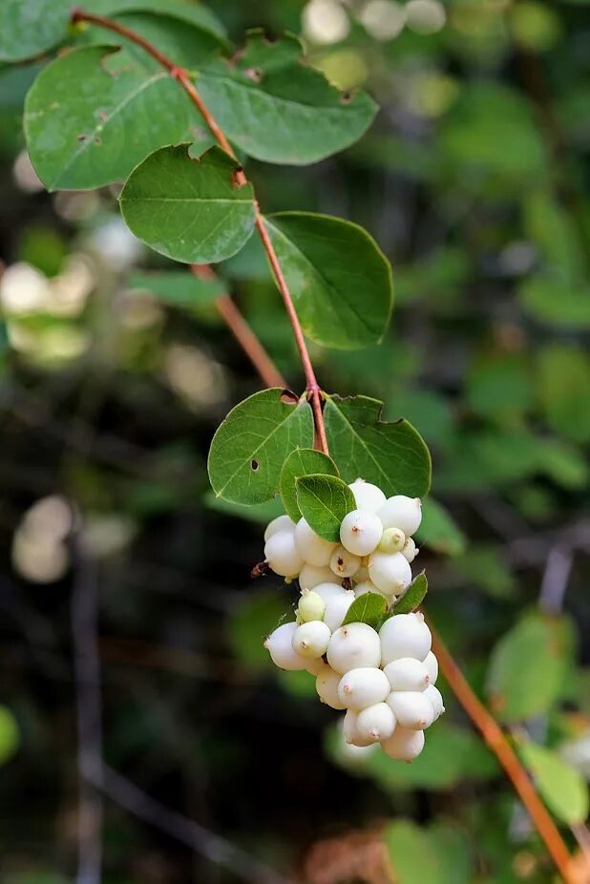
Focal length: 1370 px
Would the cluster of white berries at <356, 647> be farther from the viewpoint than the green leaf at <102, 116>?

no

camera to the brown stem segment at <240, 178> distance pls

27 centimeters

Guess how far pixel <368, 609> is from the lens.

23 centimeters

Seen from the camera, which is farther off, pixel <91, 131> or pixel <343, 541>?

pixel <91, 131>

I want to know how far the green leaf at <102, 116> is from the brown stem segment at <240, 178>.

4 centimeters

